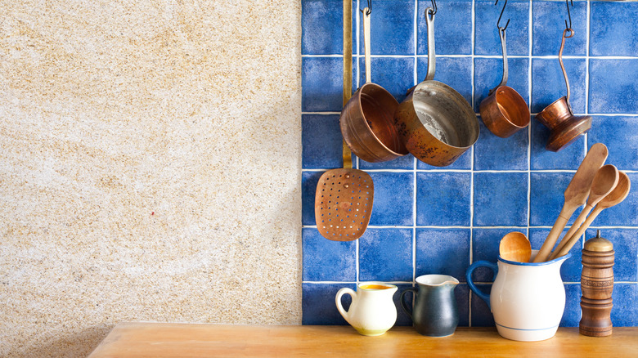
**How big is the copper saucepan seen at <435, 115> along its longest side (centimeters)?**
roughly 27.7 cm

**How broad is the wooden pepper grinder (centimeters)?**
roughly 5.4 cm

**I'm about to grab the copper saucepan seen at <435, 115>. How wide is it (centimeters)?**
roughly 13.9 cm

